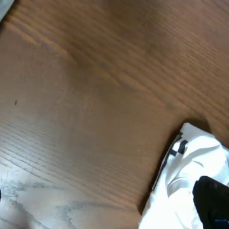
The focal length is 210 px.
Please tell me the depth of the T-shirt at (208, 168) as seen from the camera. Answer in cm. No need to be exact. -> 31 cm
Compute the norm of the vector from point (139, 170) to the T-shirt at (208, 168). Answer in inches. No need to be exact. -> 4 in
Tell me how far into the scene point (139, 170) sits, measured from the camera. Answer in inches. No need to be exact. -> 14 in
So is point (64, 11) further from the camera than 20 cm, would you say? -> yes
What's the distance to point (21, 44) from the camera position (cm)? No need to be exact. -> 29 cm
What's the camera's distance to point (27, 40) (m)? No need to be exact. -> 0.29 m
